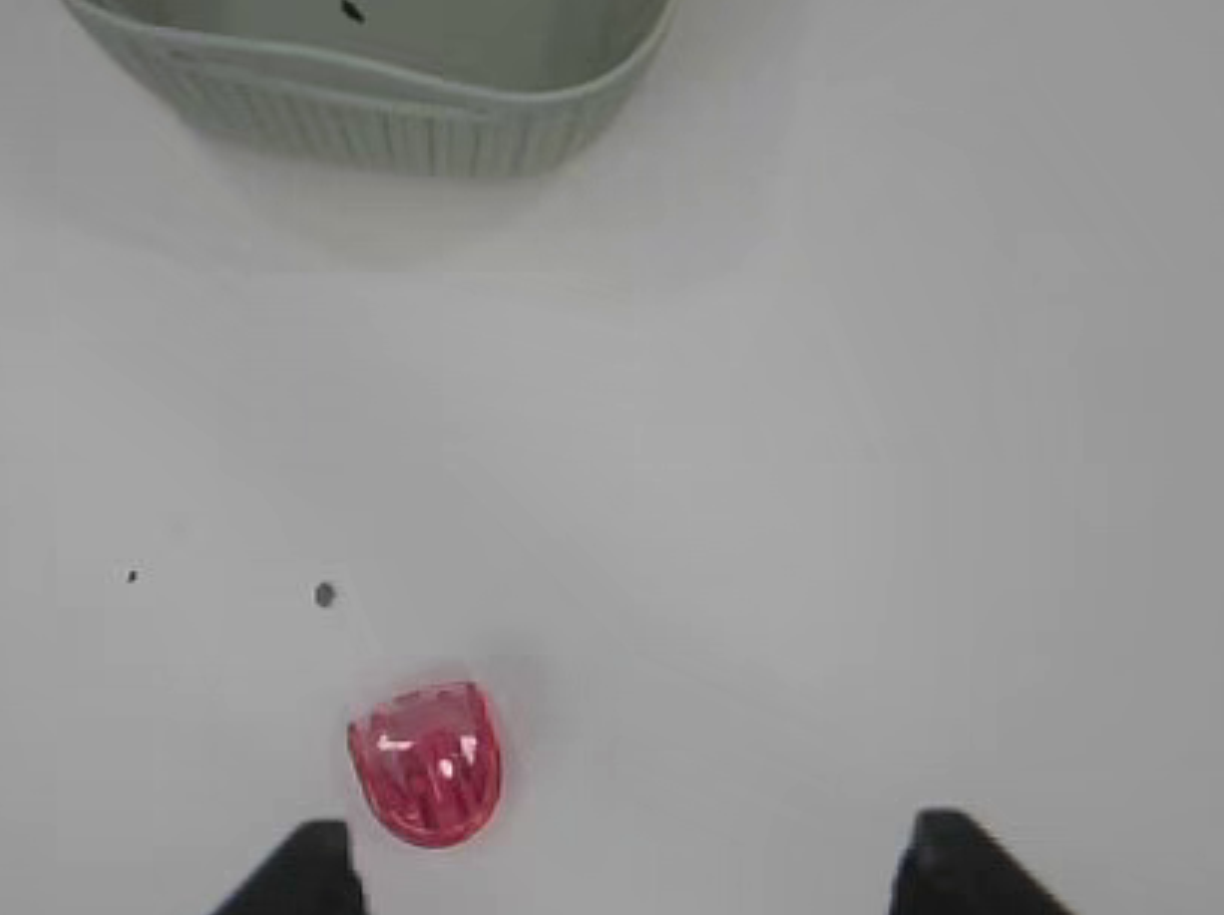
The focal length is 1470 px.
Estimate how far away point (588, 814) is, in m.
0.399
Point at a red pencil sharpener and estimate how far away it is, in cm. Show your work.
Position in the image: (426, 763)
Endpoints: (410, 687), (450, 847)
Span in the image = √((450 − 410)² + (847 − 687)²) = 165 px
True span ≈ 4.3 cm
Distance = focal length × true span / span in the image = 1470 × 4.3 / 165 = 38.3 cm
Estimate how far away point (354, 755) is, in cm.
38.2
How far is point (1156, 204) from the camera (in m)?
0.434
